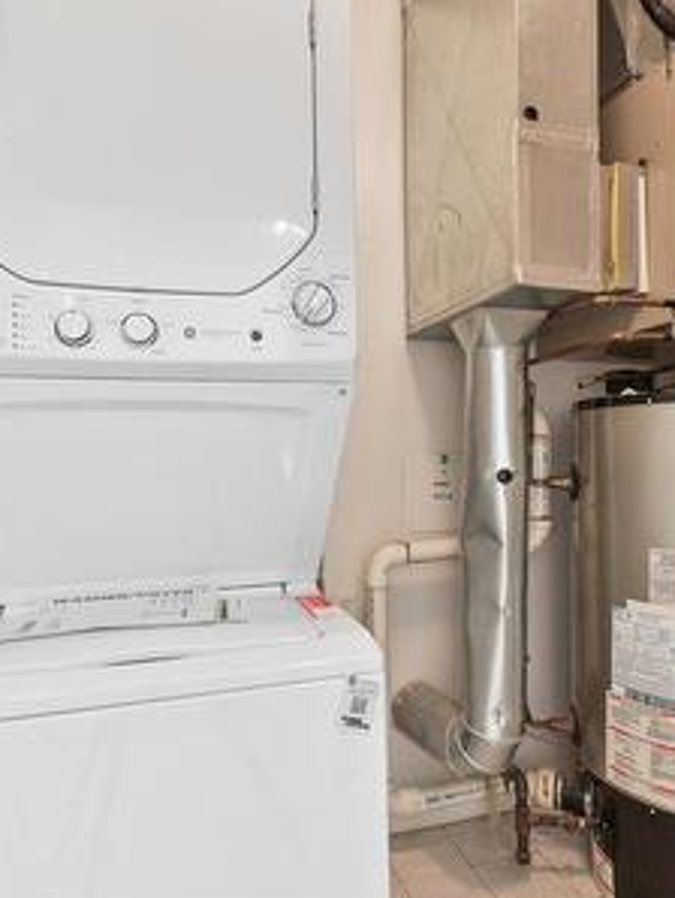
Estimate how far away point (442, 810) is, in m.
1.649
